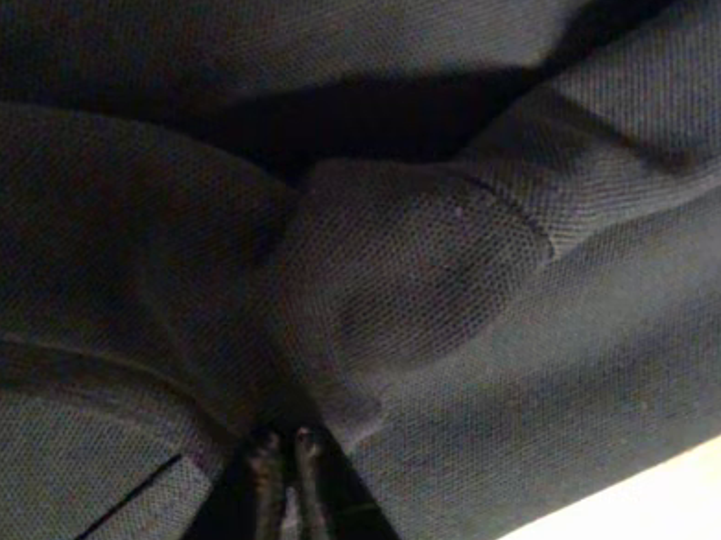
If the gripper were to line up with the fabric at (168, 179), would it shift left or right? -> Left.
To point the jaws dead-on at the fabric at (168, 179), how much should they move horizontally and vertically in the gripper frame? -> Shift 0.020 m left and 0.037 m up.
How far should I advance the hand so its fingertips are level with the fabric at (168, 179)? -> About 0.026 m, forward only.
